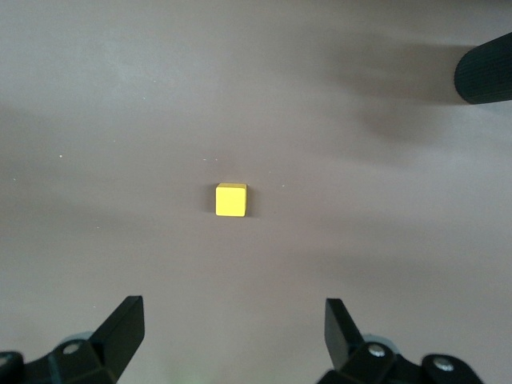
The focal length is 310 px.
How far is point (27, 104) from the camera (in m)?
0.544
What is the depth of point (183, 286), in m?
0.608
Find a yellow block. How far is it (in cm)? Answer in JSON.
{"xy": [232, 195], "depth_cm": 52.2}
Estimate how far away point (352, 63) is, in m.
0.524
